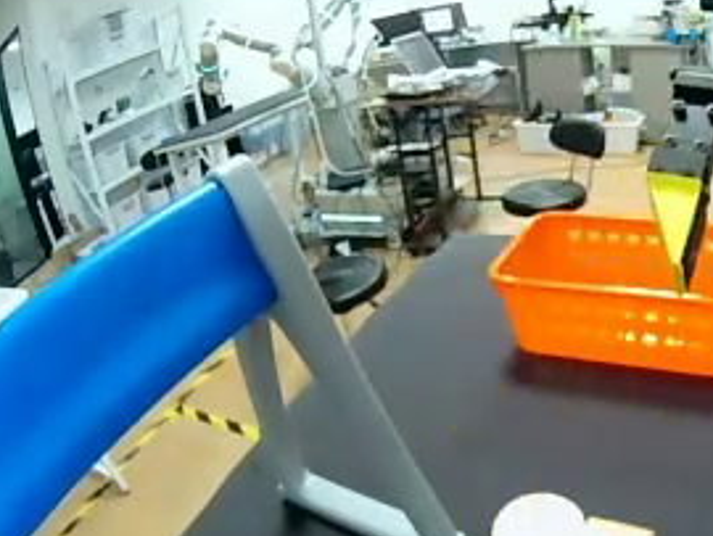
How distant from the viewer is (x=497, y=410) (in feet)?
1.493

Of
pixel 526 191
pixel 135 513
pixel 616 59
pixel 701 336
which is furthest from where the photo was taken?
pixel 616 59

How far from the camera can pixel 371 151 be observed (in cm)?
316.8

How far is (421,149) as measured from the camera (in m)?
2.856

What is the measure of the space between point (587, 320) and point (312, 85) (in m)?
2.612

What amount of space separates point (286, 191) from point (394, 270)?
188.9cm

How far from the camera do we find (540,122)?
3.591 metres

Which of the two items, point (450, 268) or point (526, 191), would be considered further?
point (526, 191)

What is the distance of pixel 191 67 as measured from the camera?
4727 mm

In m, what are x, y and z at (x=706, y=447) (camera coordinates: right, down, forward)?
(0.257, 0.133, 0.343)

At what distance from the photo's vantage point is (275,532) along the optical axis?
16.07 inches

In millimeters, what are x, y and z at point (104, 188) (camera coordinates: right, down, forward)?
(-2029, -671, 4074)

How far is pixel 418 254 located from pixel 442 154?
0.631 m

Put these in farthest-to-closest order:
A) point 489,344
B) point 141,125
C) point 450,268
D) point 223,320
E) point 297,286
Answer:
point 141,125
point 450,268
point 489,344
point 297,286
point 223,320

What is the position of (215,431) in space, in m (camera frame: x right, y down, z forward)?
(-0.521, 0.531, 1.876)

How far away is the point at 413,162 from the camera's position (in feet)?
9.159

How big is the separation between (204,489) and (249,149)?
14.002 feet

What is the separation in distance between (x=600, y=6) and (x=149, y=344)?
5.299 m

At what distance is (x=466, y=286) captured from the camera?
0.655 meters

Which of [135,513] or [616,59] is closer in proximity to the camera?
[135,513]

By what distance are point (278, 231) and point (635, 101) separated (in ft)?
12.582

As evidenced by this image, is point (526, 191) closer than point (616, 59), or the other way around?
point (526, 191)

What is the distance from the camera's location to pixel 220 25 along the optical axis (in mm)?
2545
